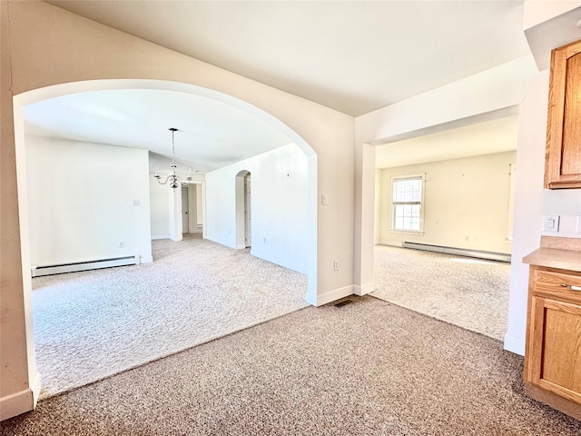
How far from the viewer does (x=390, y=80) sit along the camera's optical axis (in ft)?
7.43

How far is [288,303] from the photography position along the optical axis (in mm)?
2961

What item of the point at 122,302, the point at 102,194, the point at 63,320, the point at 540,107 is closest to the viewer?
the point at 540,107

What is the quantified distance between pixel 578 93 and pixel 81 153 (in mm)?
6259

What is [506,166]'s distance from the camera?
506cm

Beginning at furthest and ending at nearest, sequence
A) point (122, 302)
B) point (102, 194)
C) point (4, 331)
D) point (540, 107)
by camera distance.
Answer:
point (102, 194)
point (122, 302)
point (540, 107)
point (4, 331)

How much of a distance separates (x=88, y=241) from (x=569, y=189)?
6417 millimetres

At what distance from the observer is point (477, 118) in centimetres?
223

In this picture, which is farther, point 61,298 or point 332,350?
point 61,298

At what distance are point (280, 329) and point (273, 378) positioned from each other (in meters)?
0.67

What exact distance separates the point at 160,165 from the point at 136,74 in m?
5.96

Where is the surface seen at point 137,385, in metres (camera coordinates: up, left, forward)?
(-1.12, 1.02, 1.61)

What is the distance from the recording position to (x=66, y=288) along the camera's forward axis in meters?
3.52

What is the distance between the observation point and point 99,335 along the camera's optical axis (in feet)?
7.38

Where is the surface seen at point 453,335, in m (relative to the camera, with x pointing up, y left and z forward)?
(-1.07, -1.49, 2.21)

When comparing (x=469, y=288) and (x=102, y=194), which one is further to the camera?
(x=102, y=194)

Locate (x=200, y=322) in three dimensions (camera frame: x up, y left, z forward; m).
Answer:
(-1.08, 0.93, 2.49)

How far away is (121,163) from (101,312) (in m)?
3.14

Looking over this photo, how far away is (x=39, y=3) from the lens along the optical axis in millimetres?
1371

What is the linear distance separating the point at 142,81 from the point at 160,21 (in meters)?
0.41

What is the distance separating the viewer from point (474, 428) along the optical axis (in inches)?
50.6

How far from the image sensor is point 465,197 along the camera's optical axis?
5676 millimetres

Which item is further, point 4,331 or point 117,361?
point 117,361
